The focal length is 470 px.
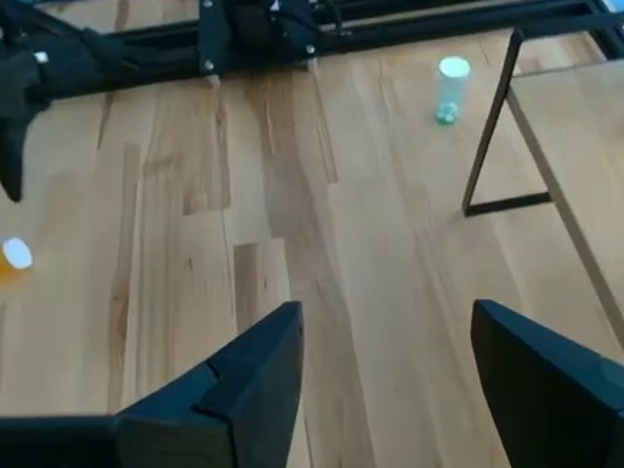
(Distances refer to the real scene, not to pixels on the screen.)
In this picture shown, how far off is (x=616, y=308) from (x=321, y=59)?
1.334 feet

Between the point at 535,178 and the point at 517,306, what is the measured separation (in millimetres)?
128

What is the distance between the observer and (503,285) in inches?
13.98

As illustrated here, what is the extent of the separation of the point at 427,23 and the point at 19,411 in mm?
519

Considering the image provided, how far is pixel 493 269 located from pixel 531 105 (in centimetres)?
15.1

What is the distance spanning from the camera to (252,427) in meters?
0.067

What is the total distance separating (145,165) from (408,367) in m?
0.310

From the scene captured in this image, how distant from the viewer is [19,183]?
1.087 feet

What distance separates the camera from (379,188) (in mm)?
415

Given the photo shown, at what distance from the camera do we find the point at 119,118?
19.57 inches

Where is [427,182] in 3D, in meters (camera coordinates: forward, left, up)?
(0.412, -0.105, 0.047)

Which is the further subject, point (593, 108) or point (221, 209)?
point (221, 209)

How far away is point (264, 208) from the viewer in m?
0.419

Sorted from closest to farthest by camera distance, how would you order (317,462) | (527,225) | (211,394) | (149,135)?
(211,394) → (317,462) → (527,225) → (149,135)

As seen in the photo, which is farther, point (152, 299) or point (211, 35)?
point (211, 35)

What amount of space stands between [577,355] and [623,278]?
160 millimetres

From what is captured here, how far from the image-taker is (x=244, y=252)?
39.8cm

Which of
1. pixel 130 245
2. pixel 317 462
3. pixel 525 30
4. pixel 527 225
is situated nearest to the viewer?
pixel 525 30

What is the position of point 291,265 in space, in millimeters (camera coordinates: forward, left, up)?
(387, 16, -26)

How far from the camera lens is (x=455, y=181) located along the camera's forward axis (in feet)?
1.343

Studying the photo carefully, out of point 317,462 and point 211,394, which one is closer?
point 211,394

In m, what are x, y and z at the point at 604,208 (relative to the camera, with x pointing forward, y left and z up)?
(0.216, -0.145, 0.013)

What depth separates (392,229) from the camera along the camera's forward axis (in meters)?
0.392
